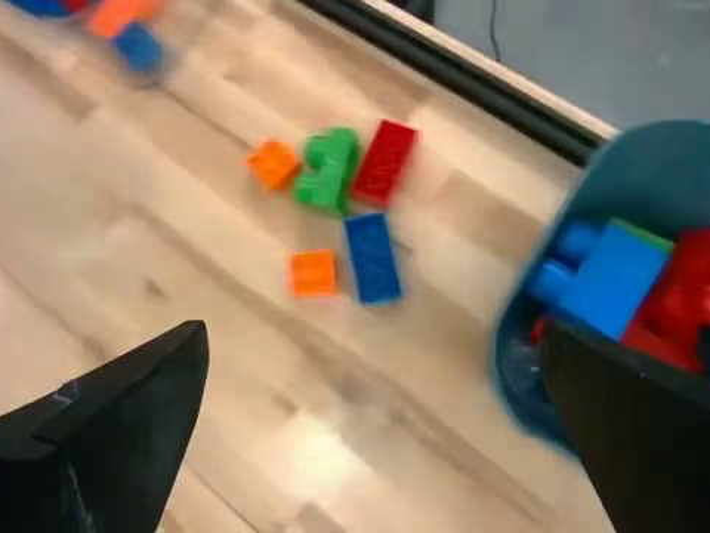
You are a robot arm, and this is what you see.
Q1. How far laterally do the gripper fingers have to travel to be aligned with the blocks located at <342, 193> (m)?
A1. left 0.009

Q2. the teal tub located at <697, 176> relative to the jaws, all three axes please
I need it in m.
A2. right 0.193, up 0.006, forward 0.175

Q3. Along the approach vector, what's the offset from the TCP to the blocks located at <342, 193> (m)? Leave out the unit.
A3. 0.261

